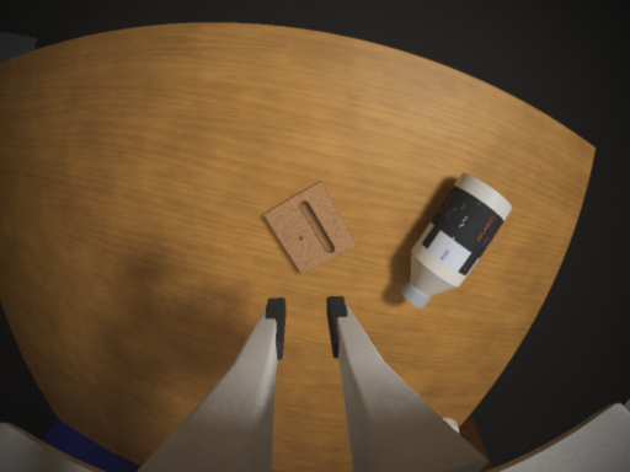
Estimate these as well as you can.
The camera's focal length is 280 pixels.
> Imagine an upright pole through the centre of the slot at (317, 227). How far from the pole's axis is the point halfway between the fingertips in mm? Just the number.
10
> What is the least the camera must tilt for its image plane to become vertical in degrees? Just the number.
71
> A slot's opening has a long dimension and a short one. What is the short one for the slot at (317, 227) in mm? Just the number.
11
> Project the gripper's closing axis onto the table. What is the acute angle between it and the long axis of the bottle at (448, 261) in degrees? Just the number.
60
